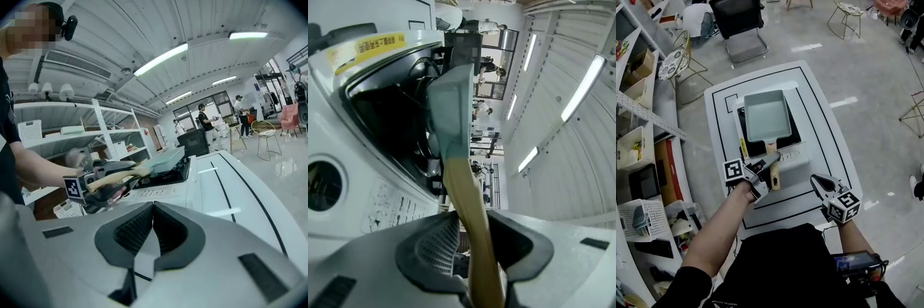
Which is the far one, the spot at pixel x=558, y=164 or the spot at pixel x=436, y=200?
[1] the spot at pixel x=436, y=200
[2] the spot at pixel x=558, y=164
[2] the spot at pixel x=558, y=164

What depth would a depth sensor at the camera report for the spot at pixel x=493, y=201?
[1] 3.94 m
[2] 17.06 m
[3] 8.20 m
[4] 35.50 m
[1] 3.94 m

Which is the closer of the two, the spot at pixel x=556, y=91 or the spot at pixel x=477, y=240?
[1] the spot at pixel x=556, y=91
[2] the spot at pixel x=477, y=240
[2] the spot at pixel x=477, y=240

The spot at pixel x=544, y=84 is less than 4.3 m from camera, true?
[1] No
[2] Yes
[2] Yes

